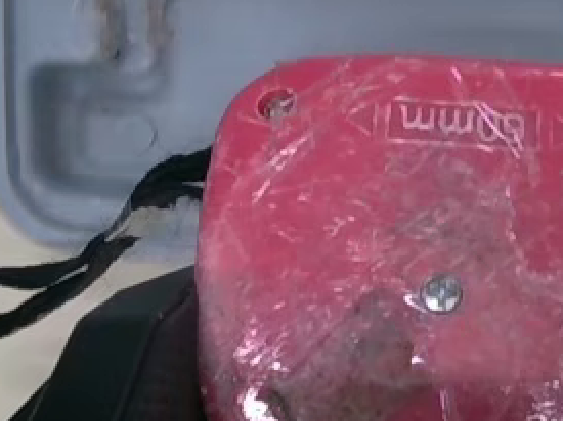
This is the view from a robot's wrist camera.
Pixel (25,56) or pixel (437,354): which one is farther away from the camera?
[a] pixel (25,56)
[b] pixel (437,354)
[a] pixel (25,56)
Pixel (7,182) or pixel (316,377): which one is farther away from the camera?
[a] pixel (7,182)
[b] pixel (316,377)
[a] pixel (7,182)
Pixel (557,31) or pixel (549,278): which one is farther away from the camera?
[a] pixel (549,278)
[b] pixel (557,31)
[b] pixel (557,31)
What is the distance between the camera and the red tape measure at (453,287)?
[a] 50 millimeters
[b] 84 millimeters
[b] 84 millimeters
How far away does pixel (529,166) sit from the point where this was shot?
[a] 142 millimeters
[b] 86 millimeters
[b] 86 millimeters
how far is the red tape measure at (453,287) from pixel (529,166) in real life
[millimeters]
16 millimeters
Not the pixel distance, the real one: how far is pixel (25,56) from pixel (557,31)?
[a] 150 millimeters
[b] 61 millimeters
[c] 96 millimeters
[c] 96 millimeters
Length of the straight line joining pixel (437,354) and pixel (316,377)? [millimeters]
13 millimeters
